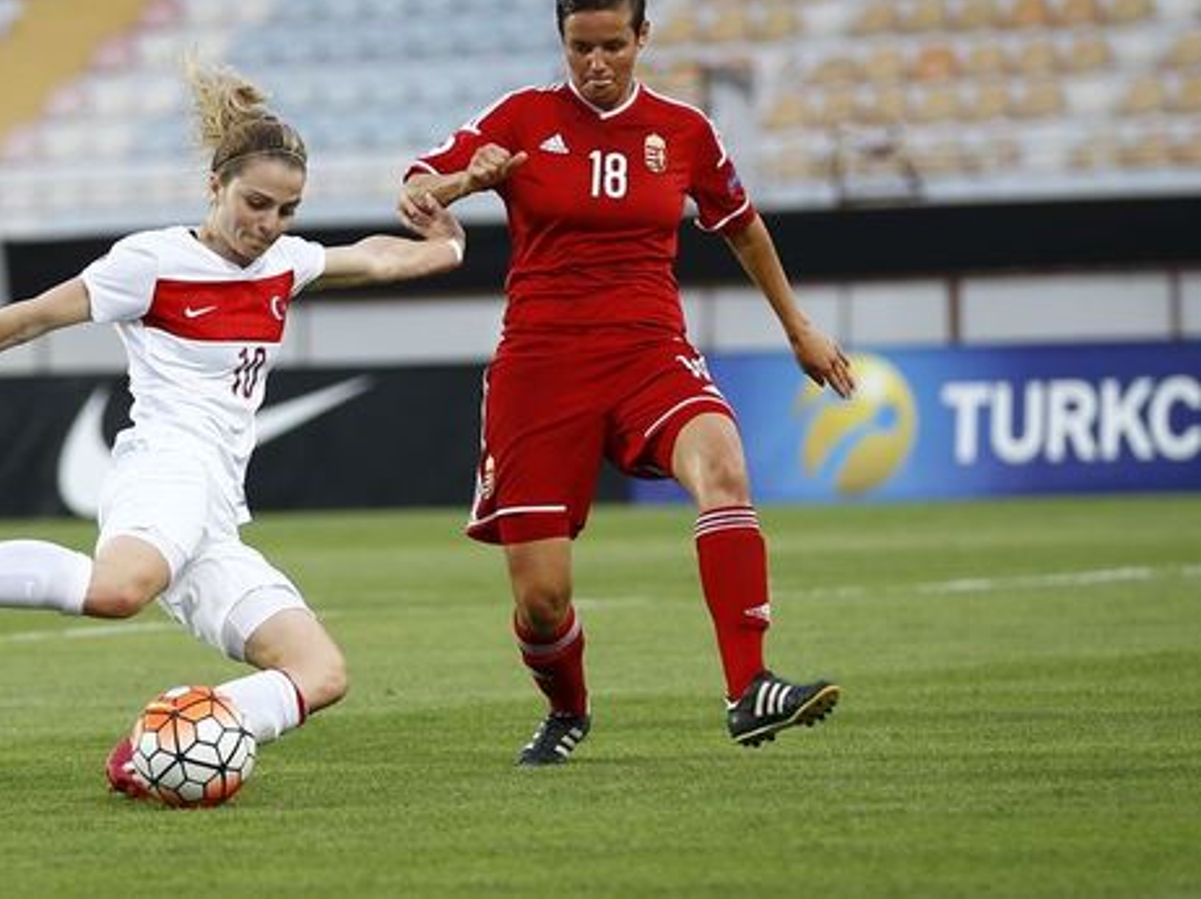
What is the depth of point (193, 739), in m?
14.602
